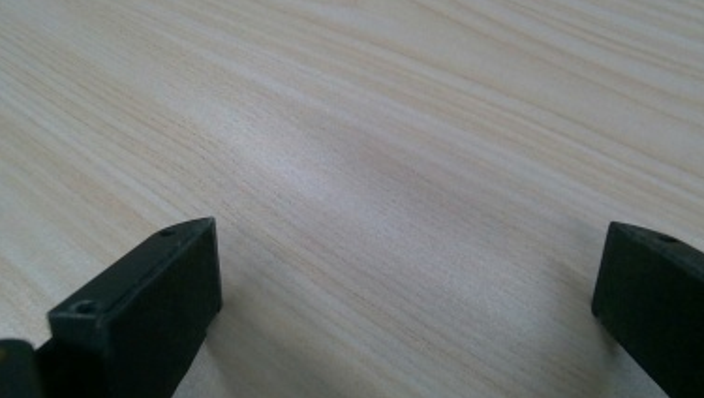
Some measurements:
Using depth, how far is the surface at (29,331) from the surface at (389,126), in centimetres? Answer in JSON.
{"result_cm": 10.6}
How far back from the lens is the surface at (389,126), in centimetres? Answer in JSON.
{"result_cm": 12.4}
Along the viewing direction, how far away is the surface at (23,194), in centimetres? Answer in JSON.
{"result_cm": 11.7}
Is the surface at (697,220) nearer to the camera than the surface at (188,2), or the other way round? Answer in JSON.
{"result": "surface at (697,220)"}
